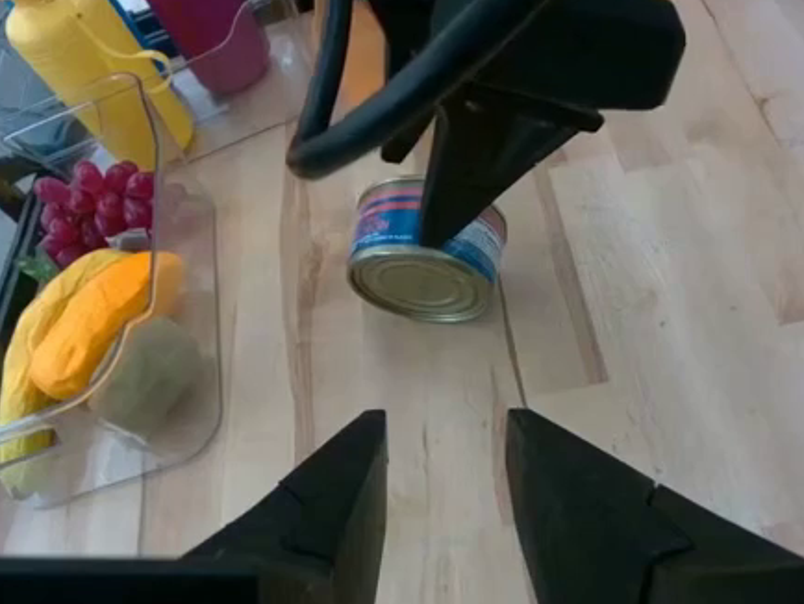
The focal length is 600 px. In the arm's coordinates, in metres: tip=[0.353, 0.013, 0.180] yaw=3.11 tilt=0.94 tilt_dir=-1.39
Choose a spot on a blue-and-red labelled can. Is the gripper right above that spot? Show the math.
Blue-and-red labelled can: at (432, 284)
Where the gripper would land: (543, 590)
Error right in the image ≈ -0.035 m
Error up in the image ≈ 0.142 m
Image right, in the arm's axes = (cos(yaw), sin(yaw)) = (cos(3.11), sin(3.11)) = (-1.000, 0.032)
Image up, in the arm's axes = (-sin(yaw), cos(yaw)) = (-0.032, -1.000)
Move = error right × image right + error up × image up = -0.035 × (-1.000, 0.032) + 0.142 × (-0.032, -1.000) = (0.030, -0.143) m
Goal = tip + move = (0.353, 0.013) + (0.030, -0.143) = (0.383, -0.130) m
Distance to move = √(0.030² + (-0.143)²) = 0.146 m
Lined up (within 0.02 m)? 0.146 ≥ 0.02, so no
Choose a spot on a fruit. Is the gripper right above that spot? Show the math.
Fruit: at (139, 188)
Where the gripper would land: (543, 590)
Error right in the image ≈ -0.247 m
Error up in the image ≈ 0.272 m
Image right, in the arm's axes = (cos(yaw), sin(yaw)) = (cos(3.11), sin(3.11)) = (-1.000, 0.032)
Image up, in the arm's axes = (-sin(yaw), cos(yaw)) = (-0.032, -1.000)
Move = error right × image right + error up × image up = -0.247 × (-1.000, 0.032) + 0.272 × (-0.032, -1.000) = (0.238, -0.280) m
Goal = tip + move = (0.353, 0.013) + (0.238, -0.280) = (0.591, -0.267) m
Distance to move = √(0.238² + (-0.280)²) = 0.367 m
Lined up (within 0.02 m)? 0.367 ≥ 0.02, so no
